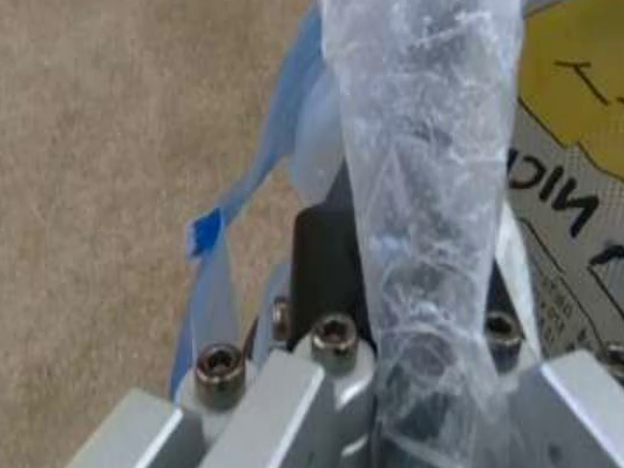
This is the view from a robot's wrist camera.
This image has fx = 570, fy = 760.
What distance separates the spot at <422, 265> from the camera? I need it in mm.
Maybe 98mm.
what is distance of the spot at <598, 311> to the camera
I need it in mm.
It's about 260mm away.
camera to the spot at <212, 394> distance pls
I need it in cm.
It's 10cm away.
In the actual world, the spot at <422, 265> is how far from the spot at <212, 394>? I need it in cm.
Roughly 4cm.
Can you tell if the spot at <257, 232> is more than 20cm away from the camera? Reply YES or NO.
YES.
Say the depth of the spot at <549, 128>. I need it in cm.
Somewhere near 23cm.
